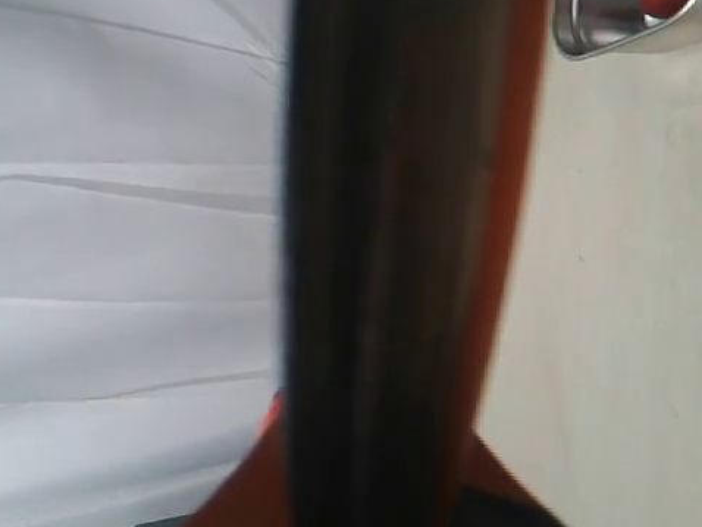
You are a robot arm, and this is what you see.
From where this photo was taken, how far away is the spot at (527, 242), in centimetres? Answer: approx. 61.0 cm
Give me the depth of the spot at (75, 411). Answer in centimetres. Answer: approx. 74.4 cm
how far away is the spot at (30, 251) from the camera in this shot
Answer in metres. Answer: approx. 0.724 m
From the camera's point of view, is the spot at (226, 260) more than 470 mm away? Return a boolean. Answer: true
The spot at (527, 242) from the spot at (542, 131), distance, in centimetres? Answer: approx. 9.4 cm
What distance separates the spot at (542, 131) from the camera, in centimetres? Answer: approx. 59.1 cm
